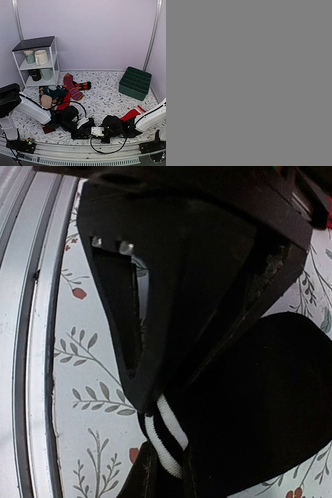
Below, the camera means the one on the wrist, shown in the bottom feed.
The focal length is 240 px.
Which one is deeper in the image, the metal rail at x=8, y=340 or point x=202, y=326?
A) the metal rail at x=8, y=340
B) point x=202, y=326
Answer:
A)
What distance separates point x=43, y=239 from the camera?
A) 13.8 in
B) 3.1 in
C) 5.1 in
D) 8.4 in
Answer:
C)
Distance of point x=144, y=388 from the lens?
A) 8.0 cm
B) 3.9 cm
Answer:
A)
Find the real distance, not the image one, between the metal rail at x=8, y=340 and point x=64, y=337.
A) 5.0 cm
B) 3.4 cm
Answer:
B)
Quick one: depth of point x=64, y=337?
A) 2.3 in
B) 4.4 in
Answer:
B)
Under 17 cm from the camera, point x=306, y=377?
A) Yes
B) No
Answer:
A)
